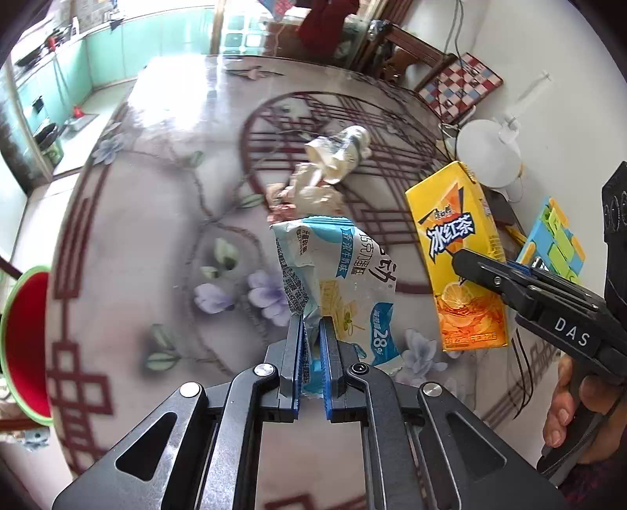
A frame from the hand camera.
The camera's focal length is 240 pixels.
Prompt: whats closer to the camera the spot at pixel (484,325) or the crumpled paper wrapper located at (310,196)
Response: spot at pixel (484,325)

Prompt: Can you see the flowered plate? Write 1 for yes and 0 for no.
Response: 0

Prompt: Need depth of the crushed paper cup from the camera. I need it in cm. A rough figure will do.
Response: 25

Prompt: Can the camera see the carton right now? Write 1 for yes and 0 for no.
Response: 1

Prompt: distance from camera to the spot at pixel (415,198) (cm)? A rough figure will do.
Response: 17

